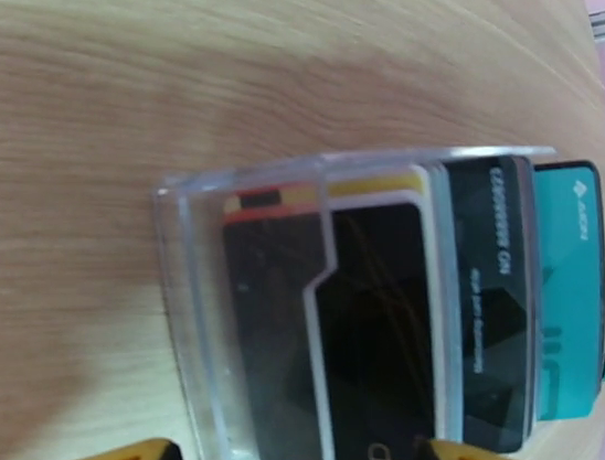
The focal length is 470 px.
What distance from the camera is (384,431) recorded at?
0.346ft

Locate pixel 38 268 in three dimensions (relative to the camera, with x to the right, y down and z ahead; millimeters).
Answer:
(-63, 9, 97)

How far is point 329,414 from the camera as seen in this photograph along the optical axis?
111 millimetres

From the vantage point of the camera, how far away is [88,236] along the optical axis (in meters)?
0.11

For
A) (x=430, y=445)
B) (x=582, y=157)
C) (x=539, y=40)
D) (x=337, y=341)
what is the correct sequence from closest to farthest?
(x=430, y=445), (x=337, y=341), (x=539, y=40), (x=582, y=157)

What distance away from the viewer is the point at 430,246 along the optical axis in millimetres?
98

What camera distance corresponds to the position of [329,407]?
111 millimetres

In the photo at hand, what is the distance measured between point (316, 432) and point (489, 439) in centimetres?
5.1

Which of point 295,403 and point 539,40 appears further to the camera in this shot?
point 539,40

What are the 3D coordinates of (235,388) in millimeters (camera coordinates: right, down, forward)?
(-19, 45, 126)

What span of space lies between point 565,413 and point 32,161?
178 millimetres

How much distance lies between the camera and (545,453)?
0.32 m

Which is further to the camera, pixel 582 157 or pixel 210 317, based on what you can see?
pixel 582 157

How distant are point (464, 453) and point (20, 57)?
136 millimetres

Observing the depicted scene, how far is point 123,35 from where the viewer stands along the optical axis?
111 millimetres

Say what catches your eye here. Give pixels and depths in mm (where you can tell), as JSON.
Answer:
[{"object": "credit cards", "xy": [377, 331], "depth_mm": 104}, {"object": "clear slotted rack", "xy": [177, 266]}]

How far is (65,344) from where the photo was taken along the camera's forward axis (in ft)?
0.33

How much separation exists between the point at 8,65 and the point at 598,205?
0.571 feet
